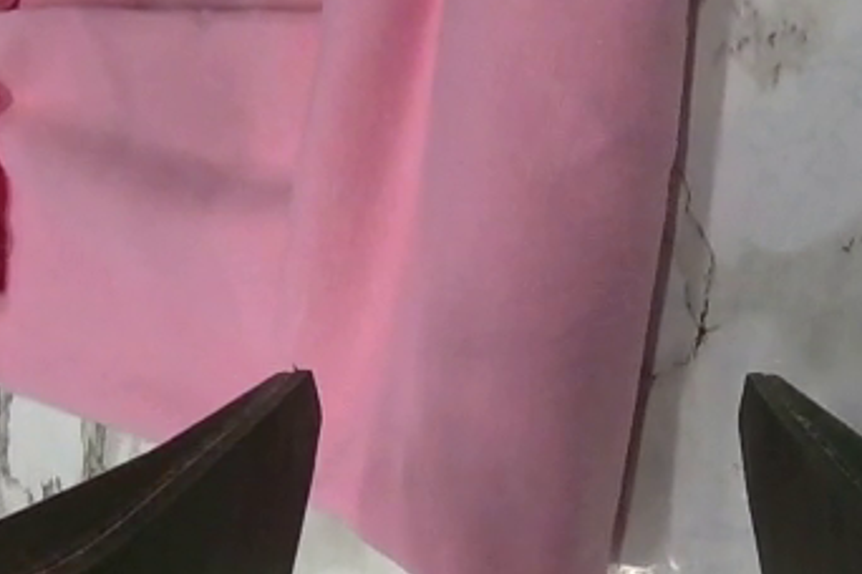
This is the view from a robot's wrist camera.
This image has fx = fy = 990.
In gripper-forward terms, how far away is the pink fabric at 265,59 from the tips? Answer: 0.105 m
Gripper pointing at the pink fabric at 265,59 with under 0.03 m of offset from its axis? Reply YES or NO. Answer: NO
